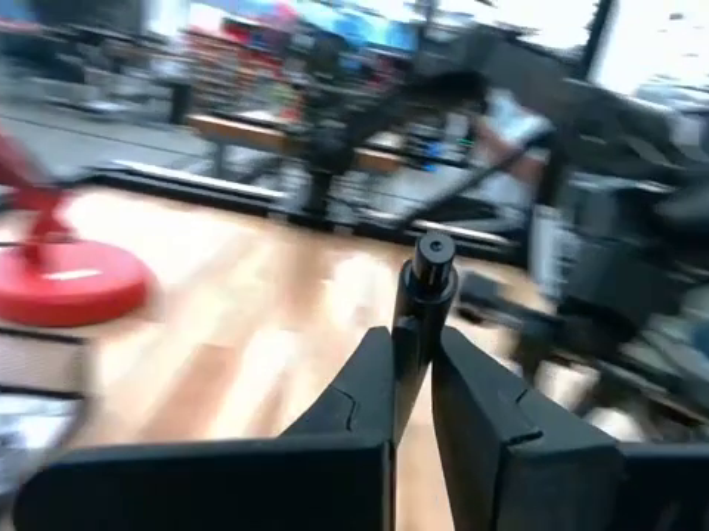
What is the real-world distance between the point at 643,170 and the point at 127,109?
17.579 ft

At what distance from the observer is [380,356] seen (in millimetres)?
88

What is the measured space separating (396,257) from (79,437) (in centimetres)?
52.0

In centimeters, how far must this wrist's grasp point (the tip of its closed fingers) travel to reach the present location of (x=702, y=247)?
26.8

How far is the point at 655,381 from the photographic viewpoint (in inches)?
10.88

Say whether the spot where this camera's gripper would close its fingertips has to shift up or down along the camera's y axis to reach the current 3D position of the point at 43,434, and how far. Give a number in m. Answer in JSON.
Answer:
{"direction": "down", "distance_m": 0.082}

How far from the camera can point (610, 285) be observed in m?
0.289

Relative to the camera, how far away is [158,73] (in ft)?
15.625

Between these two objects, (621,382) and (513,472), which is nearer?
(513,472)

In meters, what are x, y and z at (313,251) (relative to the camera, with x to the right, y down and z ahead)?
(-0.059, -0.021, 0.713)

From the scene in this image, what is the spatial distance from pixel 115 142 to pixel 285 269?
402.9 cm

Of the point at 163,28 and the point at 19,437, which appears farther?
the point at 163,28

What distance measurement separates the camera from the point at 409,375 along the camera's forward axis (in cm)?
10.3

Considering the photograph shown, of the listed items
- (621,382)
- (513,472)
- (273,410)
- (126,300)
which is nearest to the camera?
(513,472)

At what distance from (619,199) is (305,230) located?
1.785ft

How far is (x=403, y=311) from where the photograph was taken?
10.0 centimetres

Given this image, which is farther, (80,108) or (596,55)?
(80,108)

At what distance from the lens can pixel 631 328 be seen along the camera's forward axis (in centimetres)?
28.3

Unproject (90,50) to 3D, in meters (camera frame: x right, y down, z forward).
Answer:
(-2.482, -2.031, 4.649)

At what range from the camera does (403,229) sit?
0.824 meters

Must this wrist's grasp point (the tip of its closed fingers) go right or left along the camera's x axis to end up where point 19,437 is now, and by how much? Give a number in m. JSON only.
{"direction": "left", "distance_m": 0.213}

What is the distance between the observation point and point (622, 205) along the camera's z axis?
0.313 metres

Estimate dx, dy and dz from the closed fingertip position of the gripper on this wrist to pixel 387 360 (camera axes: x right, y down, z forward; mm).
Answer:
(-11, -3, -22)

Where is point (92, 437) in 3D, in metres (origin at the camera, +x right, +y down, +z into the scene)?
(-0.171, 0.113, 0.321)

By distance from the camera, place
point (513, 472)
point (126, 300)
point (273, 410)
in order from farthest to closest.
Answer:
point (126, 300) → point (273, 410) → point (513, 472)

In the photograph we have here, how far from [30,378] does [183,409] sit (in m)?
0.100

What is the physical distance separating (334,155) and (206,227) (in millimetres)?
228
